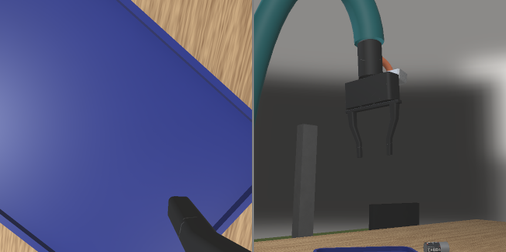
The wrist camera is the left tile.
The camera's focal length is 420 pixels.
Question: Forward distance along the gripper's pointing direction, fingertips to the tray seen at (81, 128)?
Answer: About 7.7in.

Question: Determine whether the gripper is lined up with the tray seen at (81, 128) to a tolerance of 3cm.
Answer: Yes.

